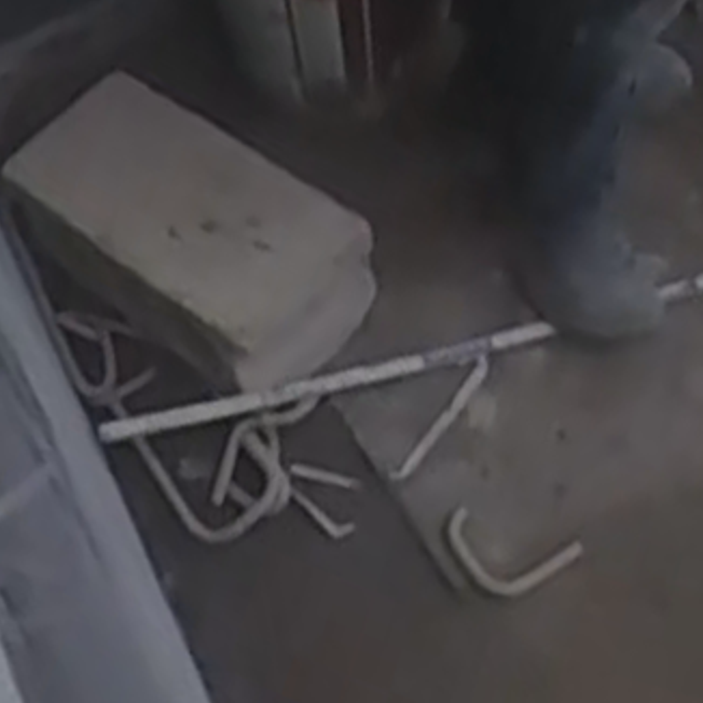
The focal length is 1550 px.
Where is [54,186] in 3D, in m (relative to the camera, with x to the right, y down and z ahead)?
(-0.292, -0.162, 1.506)

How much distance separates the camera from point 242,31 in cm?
157.5

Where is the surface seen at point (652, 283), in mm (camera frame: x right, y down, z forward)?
(291, -67, 1547)

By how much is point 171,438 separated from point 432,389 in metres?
0.257

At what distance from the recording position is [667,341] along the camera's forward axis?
1520 millimetres

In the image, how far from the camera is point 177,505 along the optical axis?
4.943ft

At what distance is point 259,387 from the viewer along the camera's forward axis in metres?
1.491

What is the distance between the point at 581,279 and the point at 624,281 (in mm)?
42

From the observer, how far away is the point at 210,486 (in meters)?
1.506

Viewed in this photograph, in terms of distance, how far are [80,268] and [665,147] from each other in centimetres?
59.4

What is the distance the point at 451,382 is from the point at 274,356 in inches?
6.89

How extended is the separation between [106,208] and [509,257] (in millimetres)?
397

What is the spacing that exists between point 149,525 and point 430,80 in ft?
1.735

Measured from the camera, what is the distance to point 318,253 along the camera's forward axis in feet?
4.799

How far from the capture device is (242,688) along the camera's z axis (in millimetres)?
1488

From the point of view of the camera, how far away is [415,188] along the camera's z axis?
1.710 metres

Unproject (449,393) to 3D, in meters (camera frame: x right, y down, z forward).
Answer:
(0.093, 0.040, 1.522)

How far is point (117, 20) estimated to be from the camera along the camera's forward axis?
1586mm
